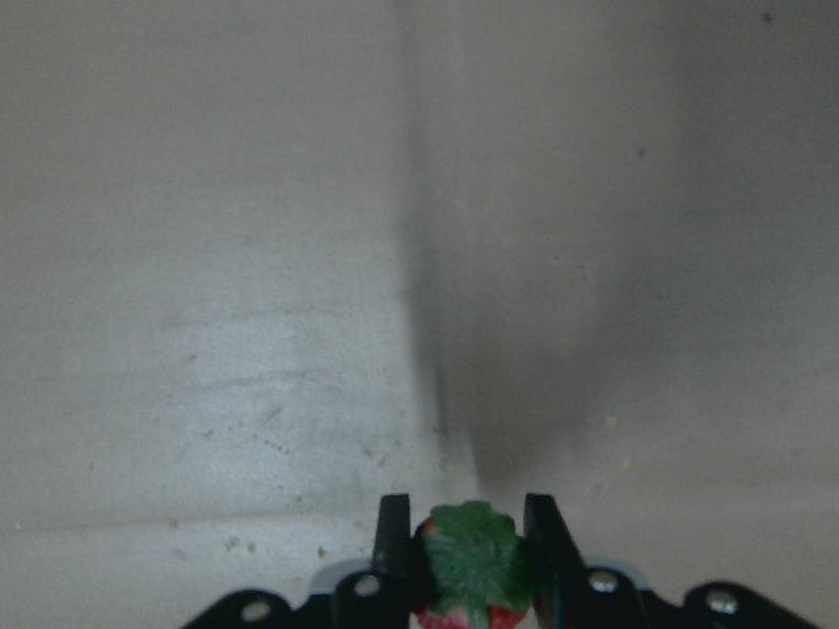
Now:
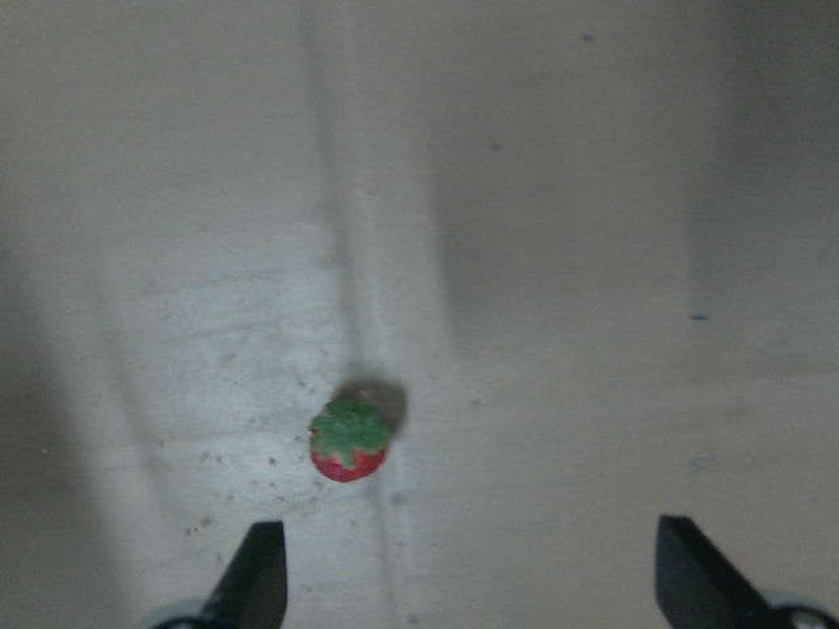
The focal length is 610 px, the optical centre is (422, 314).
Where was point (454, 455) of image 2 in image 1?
hidden
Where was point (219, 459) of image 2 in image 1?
[252, 547]
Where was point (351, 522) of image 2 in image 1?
out of view
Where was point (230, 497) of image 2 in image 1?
hidden
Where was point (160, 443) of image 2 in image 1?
[173, 523]
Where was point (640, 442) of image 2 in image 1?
[808, 544]
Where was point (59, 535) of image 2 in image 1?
out of view
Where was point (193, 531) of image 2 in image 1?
out of view
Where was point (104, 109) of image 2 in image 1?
[126, 79]
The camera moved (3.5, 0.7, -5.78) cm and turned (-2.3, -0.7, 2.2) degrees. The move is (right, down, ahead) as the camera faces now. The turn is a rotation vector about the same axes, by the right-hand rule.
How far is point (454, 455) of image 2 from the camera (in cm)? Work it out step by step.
Match in image 1: hidden, so can't triangulate
Estimated depth ≈ 24.7 cm
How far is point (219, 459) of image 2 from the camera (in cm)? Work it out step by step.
Match in image 1: (252, 547)
Lens distortion: small
Corrected for the turn = (252, 547) rotated by (2.3, 0.7, -2.2) degrees = (271, 525)
Disparity in y = 525 - 459 = 66 px
Pixels from centre = 525 - 314 = 211 px
Depth = (focal length × move down - pixels from centre × move ahead) / disparity = (610 × 0.7 - 211 × (-5.78)) / 66 = (427 - (-1219.58)) / 66 = 1646.58 / 66 = 24.9 cm
